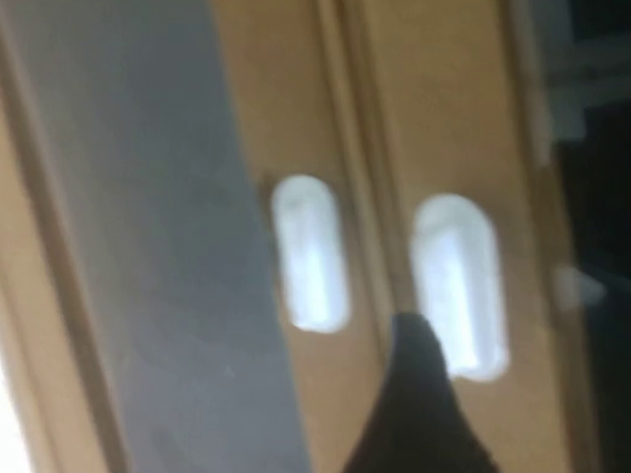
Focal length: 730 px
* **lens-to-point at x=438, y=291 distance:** 16 cm
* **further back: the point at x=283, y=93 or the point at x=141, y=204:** the point at x=141, y=204
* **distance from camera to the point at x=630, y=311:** 16 cm
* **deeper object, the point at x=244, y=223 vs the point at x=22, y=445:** the point at x=22, y=445
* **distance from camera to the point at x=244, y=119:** 17 cm
